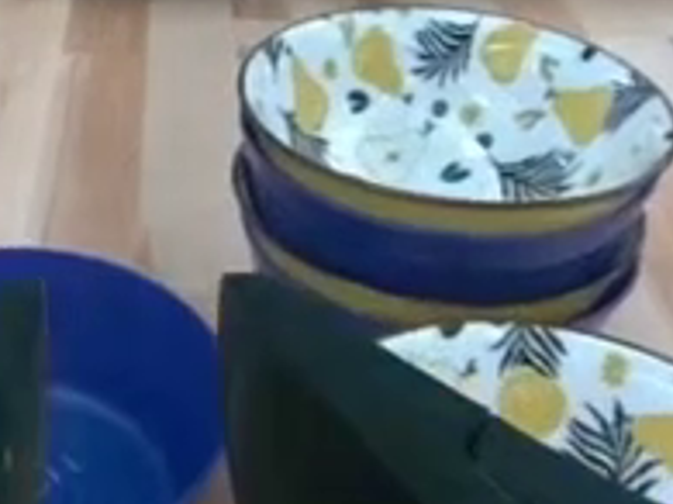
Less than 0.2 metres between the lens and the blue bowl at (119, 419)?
nope

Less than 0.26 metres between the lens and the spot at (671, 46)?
nope

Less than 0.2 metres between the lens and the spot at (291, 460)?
yep

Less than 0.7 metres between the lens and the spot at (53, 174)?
yep

